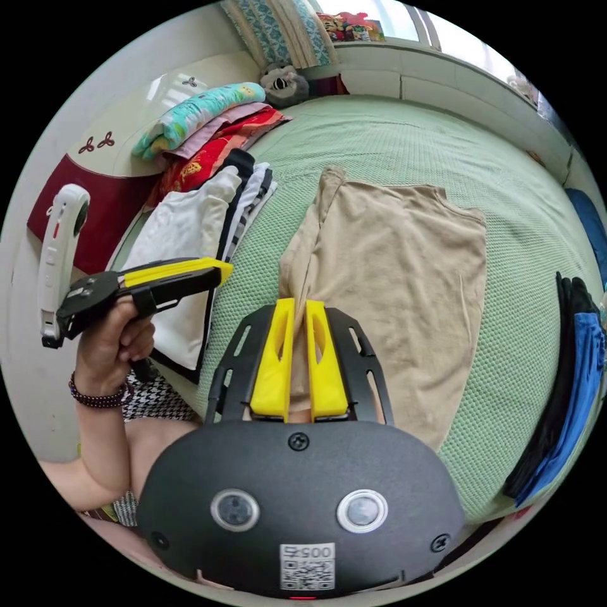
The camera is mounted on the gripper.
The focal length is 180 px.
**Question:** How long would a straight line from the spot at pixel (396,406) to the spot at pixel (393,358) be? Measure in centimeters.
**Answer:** 6.6 cm

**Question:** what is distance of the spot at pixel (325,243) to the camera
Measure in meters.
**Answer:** 0.281 m

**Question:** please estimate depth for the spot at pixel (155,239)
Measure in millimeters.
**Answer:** 317 mm

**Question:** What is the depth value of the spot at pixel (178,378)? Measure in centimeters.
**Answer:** 33.9 cm

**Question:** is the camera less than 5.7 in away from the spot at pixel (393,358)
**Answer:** nope

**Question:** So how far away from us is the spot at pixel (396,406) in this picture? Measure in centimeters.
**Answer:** 19.4 cm

